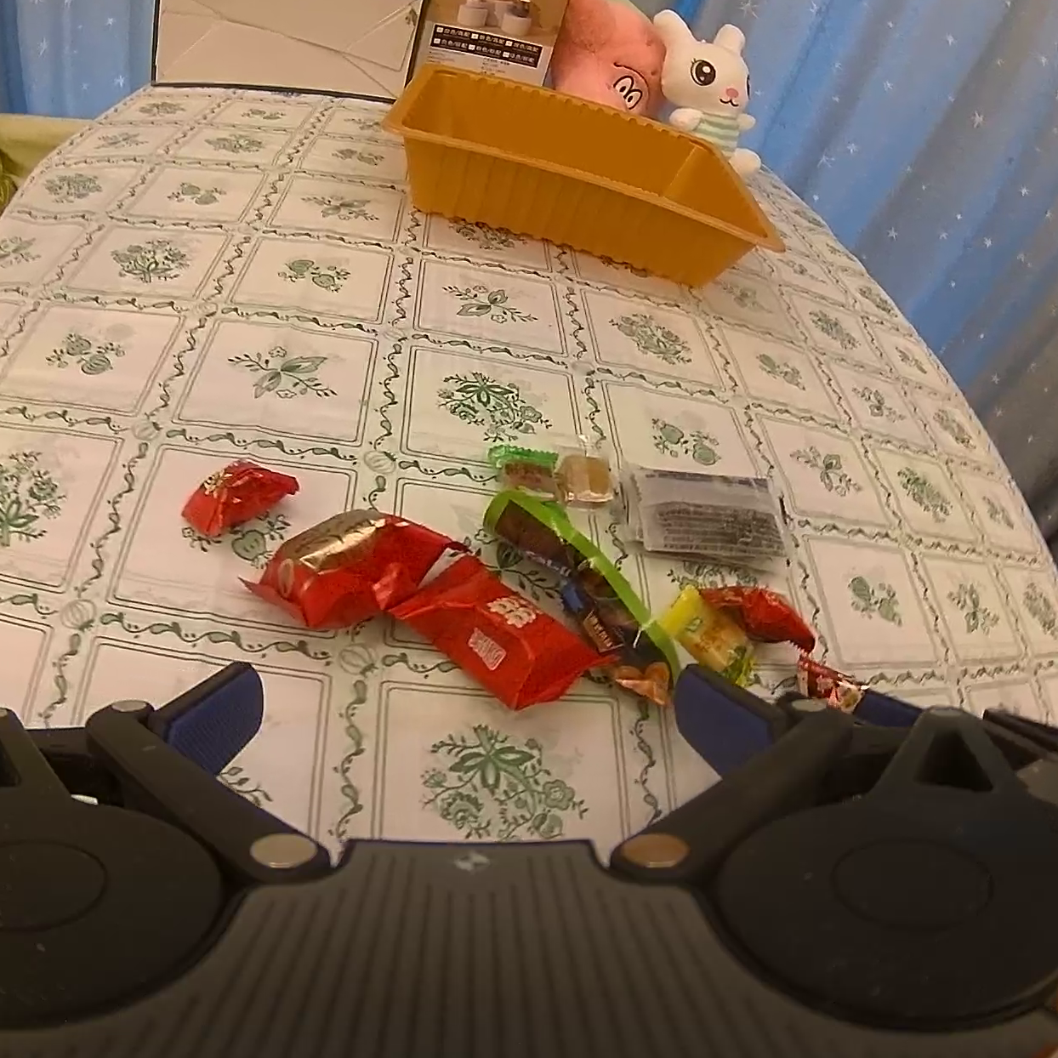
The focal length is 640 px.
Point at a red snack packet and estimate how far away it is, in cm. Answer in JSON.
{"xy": [517, 651], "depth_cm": 19.5}
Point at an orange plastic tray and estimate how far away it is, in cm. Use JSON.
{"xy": [526, 159], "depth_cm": 33.8}
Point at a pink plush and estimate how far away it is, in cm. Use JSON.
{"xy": [611, 52], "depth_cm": 53.0}
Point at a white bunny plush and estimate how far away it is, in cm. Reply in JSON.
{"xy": [706, 78], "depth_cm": 51.3}
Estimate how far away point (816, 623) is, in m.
0.265
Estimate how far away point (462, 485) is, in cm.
26.8
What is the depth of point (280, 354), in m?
0.291
